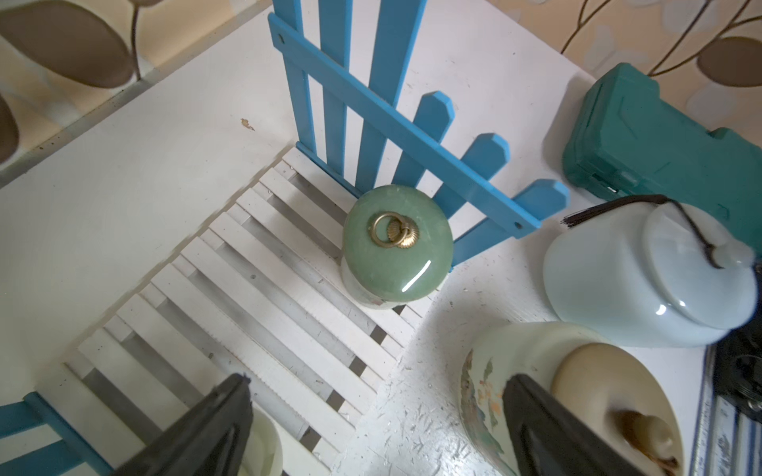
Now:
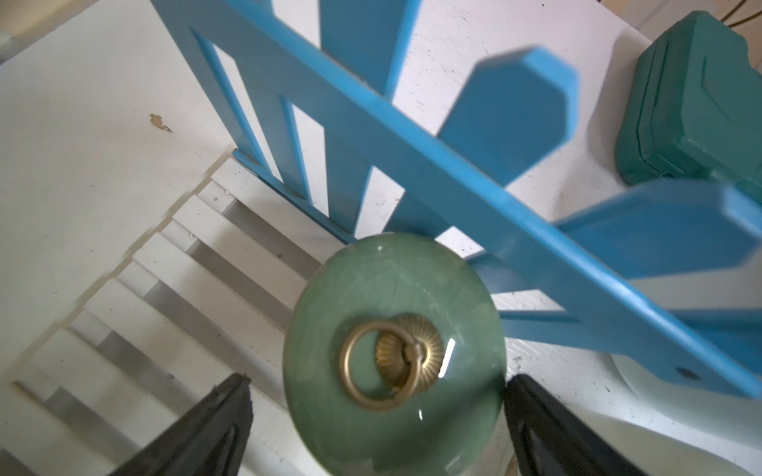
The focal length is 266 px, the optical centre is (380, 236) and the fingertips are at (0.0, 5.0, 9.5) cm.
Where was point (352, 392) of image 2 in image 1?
[375, 240]
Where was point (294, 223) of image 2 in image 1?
[333, 189]
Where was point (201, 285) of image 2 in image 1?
[276, 220]
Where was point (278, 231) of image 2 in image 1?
[322, 193]
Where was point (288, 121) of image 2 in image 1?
[342, 117]
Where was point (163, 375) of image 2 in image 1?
[256, 270]
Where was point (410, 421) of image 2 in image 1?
[399, 255]
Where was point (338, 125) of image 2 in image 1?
[371, 119]
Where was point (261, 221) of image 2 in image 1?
[312, 187]
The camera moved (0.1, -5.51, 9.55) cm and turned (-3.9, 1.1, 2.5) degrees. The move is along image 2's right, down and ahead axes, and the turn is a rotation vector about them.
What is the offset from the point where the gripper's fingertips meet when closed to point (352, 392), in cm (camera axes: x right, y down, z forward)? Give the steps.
Match in image 1: (375, 240)
Lens distortion: small
With the camera's turn undone = (375, 240) rotated by (3.9, -1.1, -2.5) degrees = (370, 222)
Disparity in y = 222 - 392 = -170 px
Pixels from centre = 222 - 236 = -14 px
Depth = (focal length * move down - pixels from centre * move ahead) / disparity = (266 * (-5.51) - (-14) * 9.55) / (-170) = (-1465.66 - (-133.7)) / (-170) = -1331.96 / (-170) = 7.8 cm
Right of the camera ~ -0.8 cm
Down from the camera ~ 4.3 cm
Offset = (right, down, depth) - fingertips = (-0.8, 4.3, 7.8) - (0.0, 5.0, 9.5) = (-0.8, -0.7, -1.7) cm
Is that point where the fingertips would close? maybe
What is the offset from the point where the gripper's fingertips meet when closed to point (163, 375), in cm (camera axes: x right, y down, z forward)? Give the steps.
Match in image 1: (256, 270)
Lens distortion: small
With the camera's turn undone = (256, 270) rotated by (3.9, -1.1, -2.5) degrees = (252, 257)
Disparity in y = 257 - 375 = -118 px
Pixels from centre = 257 - 236 = 21 px
Depth = (focal length * move down - pixels from centre * move ahead) / disparity = (266 * (-5.51) - 21 * 9.55) / (-118) = (-1465.66 - 200.55) / (-118) = -1666.21 / (-118) = 14.1 cm
Right of the camera ~ -11.5 cm
Down from the camera ~ 7.0 cm
Offset = (right, down, depth) - fingertips = (-11.5, 7.0, 14.1) - (0.0, 5.0, 9.5) = (-11.5, 2.0, 4.6) cm
Is that point where the fingertips would close? no
